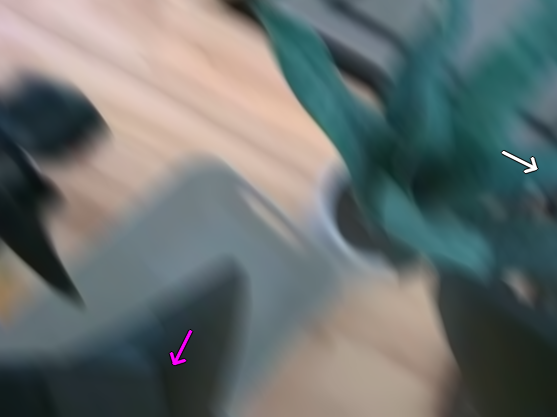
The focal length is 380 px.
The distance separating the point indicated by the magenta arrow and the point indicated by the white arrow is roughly 166 millimetres.
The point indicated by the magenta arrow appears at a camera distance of 63 millimetres.
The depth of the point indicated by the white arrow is 156 millimetres.
